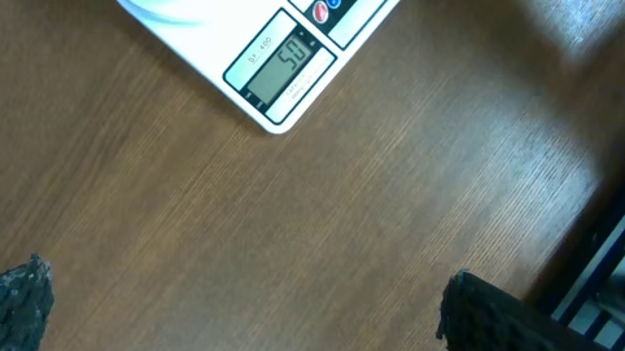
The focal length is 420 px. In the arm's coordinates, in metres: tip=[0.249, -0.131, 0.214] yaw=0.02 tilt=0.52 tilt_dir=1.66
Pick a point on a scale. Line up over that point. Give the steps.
Scale: pixel (269, 14)
Where the gripper would land: (264, 207)
Gap right in the picture ~ 0.002 m
Gap up in the picture ~ 0.140 m
Picture right, in the arm's axes = (cos(yaw), sin(yaw)) = (cos(0.02), sin(0.02)) = (1.000, 0.020)
Picture up, in the arm's axes = (-sin(yaw), cos(yaw)) = (-0.020, 1.000)
Move = gap right * picture right + gap up * picture up = 0.002 * (1.000, 0.020) + 0.140 * (-0.020, 1.000) = (-0.001, 0.140) m
New position = tip + move = (0.249, -0.131) + (-0.001, 0.140) = (0.248, 0.009) m
Distance to move = sqrt((-0.001)**2 + 0.140**2) = 0.140 m
Lined up to begin with (within 0.02 m)? 0.140 >= 0.02, so no
